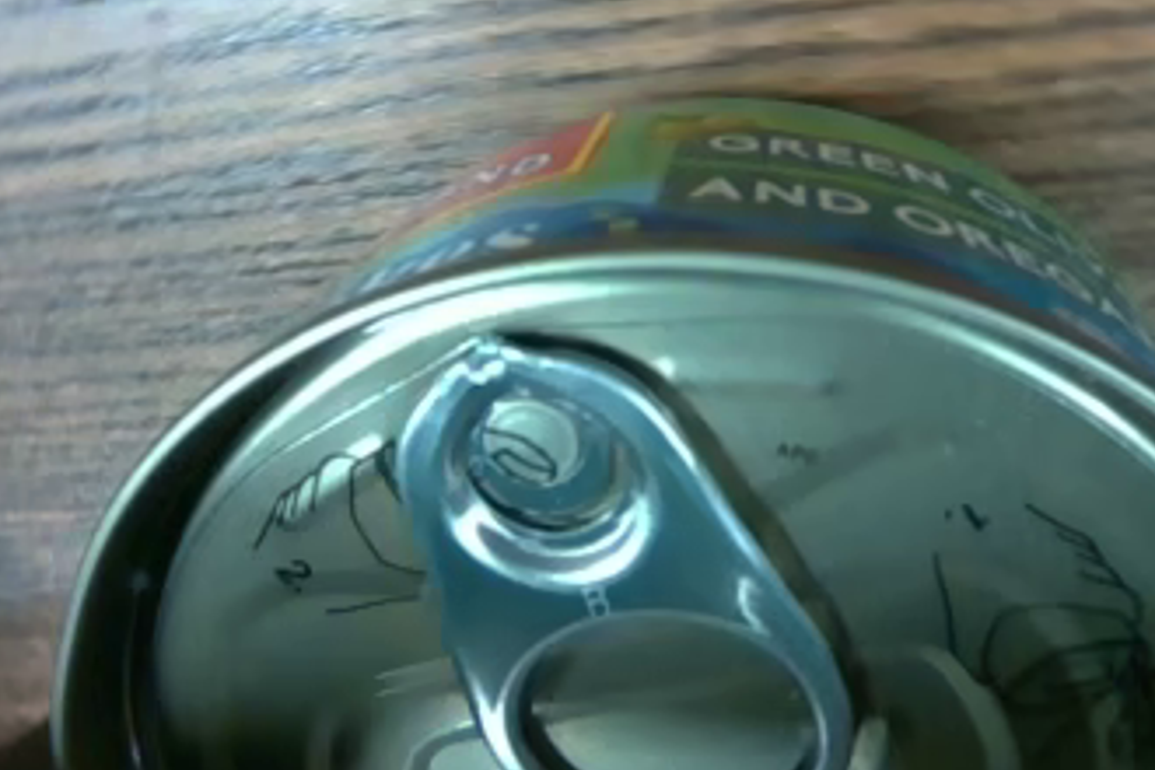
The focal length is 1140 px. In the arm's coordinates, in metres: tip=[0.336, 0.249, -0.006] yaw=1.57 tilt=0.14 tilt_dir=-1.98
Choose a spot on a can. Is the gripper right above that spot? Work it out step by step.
Can: at (715, 561)
Where the gripper would land: (722, 608)
Offset right in the image: about 0.004 m
Offset up in the image: about 0.032 m
Image right, in the arm's axes = (cos(yaw), sin(yaw)) = (cos(1.57), sin(1.57)) = (0.001, 1.000)
Image up, in the arm's axes = (-sin(yaw), cos(yaw)) = (-1.000, 0.001)
Move = offset right * image right + offset up * image up = 0.004 * (0.001, 1.000) + 0.032 * (-1.000, 0.001) = (-0.032, 0.004) m
Target = tip + move = (0.336, 0.249) + (-0.032, 0.004) = (0.304, 0.253) m
Distance to move = sqrt((-0.032)^2 + 0.004^2) = 0.032 m
Lined up (within 0.02 m)? 0.032 >= 0.02, so no
